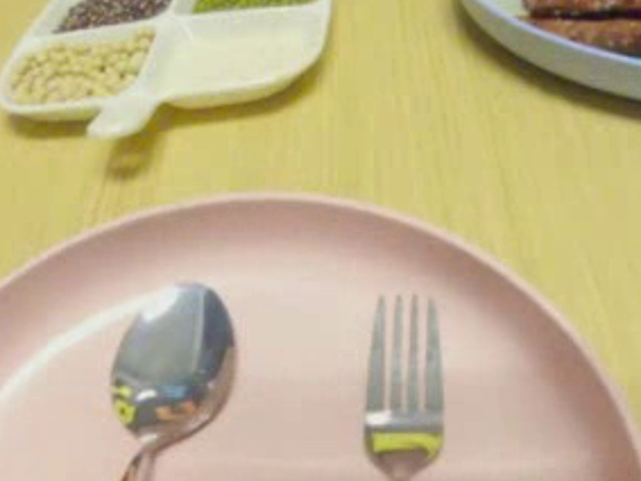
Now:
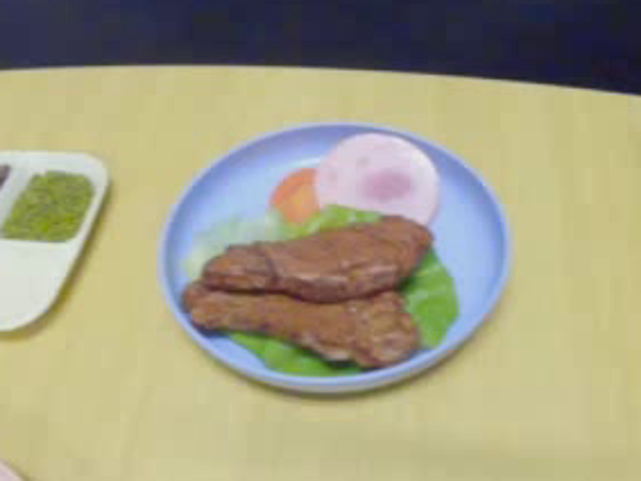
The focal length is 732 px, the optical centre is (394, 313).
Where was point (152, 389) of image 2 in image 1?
[498, 135]
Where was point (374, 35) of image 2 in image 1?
out of view
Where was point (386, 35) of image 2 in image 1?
out of view
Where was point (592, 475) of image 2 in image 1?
out of view
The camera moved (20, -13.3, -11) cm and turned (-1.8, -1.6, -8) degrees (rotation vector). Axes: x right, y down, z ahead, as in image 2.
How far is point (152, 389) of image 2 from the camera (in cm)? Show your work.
Same point in image 1: (498, 135)
Lens distortion: too large to triangulate
Estimated depth ≈ 39.1 cm
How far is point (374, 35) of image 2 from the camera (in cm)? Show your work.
Same point in image 1: out of view, so can't triangulate
Estimated depth ≈ 65.3 cm
